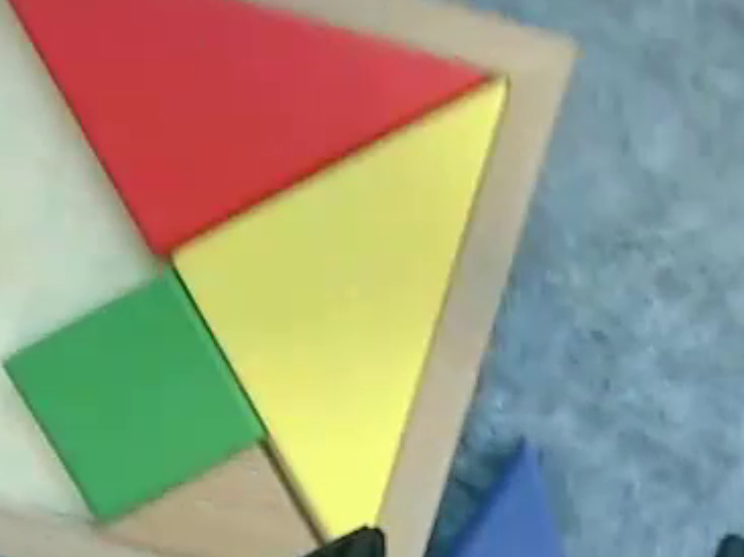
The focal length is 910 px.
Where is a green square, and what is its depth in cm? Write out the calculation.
Location: (135, 399)
Edges: (87, 313), (180, 483)
Size in the image = sqrt((180 - 87)^2 + (483 - 313)^2) = 194 px
Actual size: about 3.6 cm
Distance = focal length * actual size / size in the image = 910 * 3.6 / 194 = 16.9 cm
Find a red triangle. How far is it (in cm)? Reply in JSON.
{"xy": [208, 98], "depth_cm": 16.9}
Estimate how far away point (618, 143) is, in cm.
17.9
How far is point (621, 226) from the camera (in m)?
0.18
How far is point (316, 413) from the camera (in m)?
0.17
